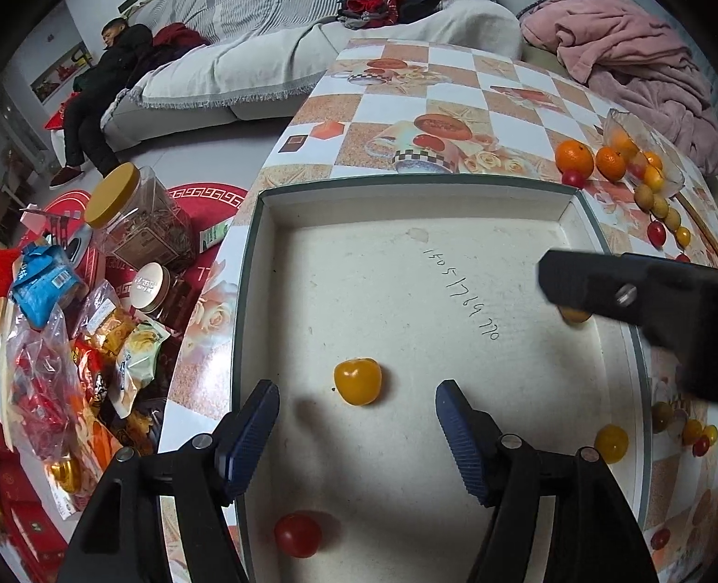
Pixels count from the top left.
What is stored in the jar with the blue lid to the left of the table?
The large jar to the left of the table has a yellow lid, not a blue one.

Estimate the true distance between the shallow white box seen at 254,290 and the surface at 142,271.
Somewhere around 324mm.

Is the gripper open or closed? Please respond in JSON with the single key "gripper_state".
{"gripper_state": "open"}

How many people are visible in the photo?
One person.

